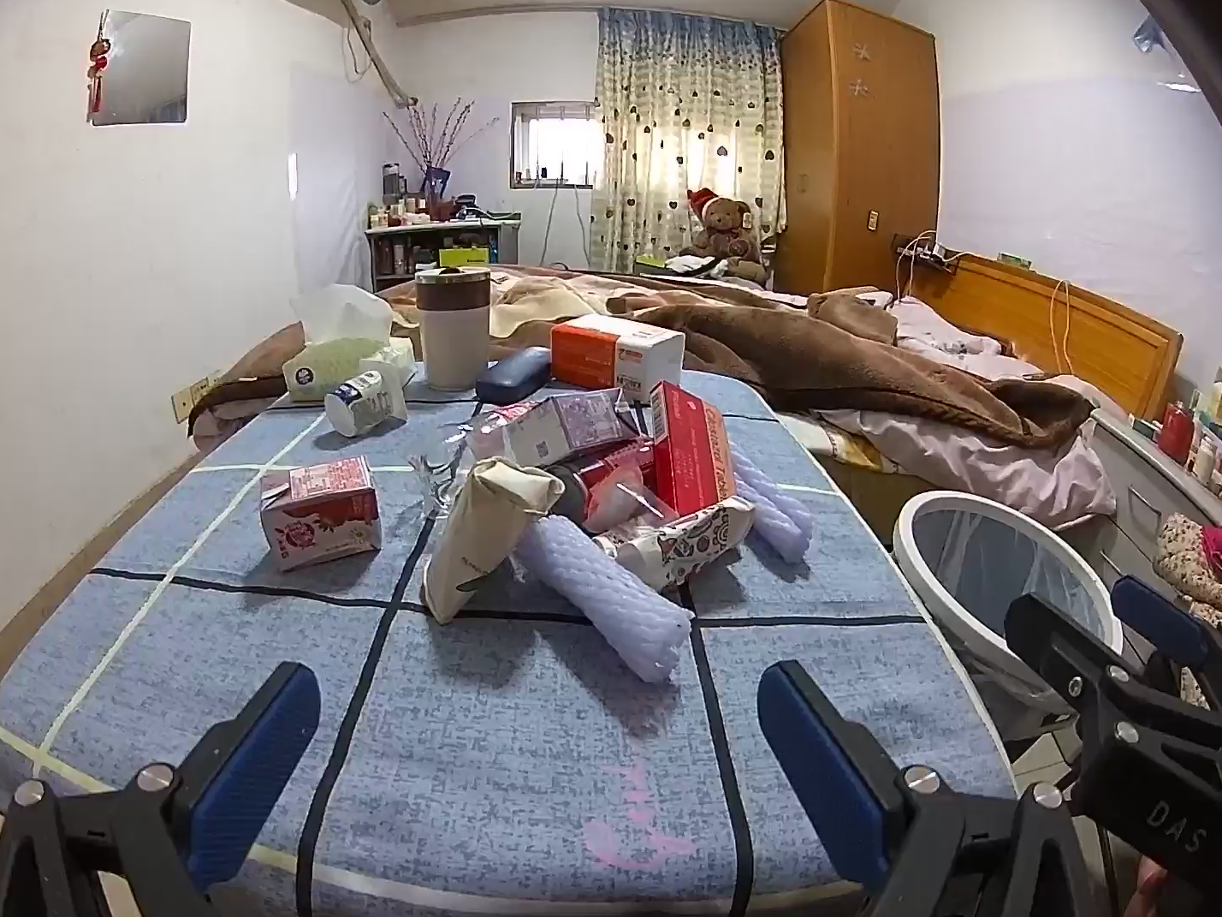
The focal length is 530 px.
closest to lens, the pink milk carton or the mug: the pink milk carton
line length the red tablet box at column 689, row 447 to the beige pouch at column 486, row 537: 16.0 cm
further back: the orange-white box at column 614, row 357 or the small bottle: the orange-white box
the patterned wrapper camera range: 27.7 cm
